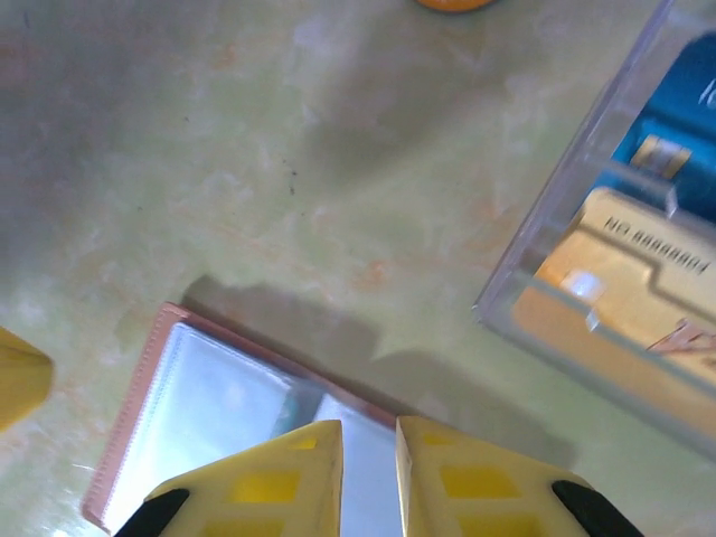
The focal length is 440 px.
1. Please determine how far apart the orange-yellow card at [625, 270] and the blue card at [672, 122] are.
Somewhere around 37 mm.
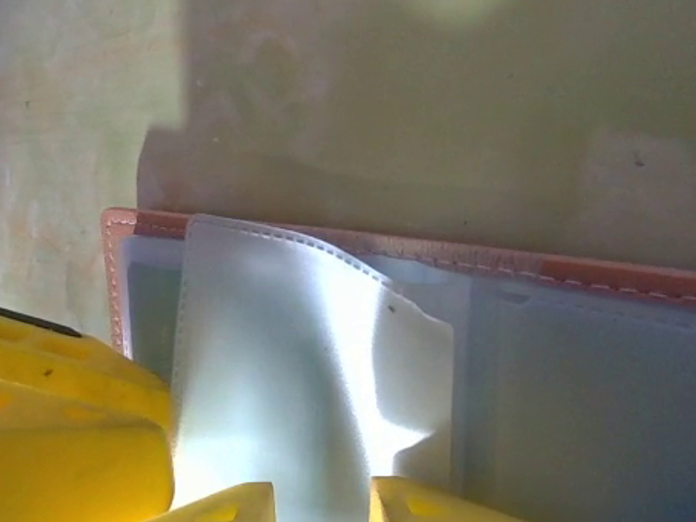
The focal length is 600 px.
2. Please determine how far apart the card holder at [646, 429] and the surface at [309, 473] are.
Somewhere around 56 mm.
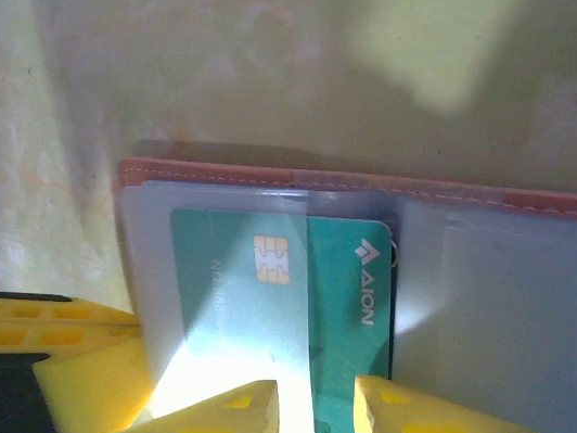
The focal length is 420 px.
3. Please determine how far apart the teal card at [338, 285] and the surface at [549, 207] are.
Somewhere around 44 mm.
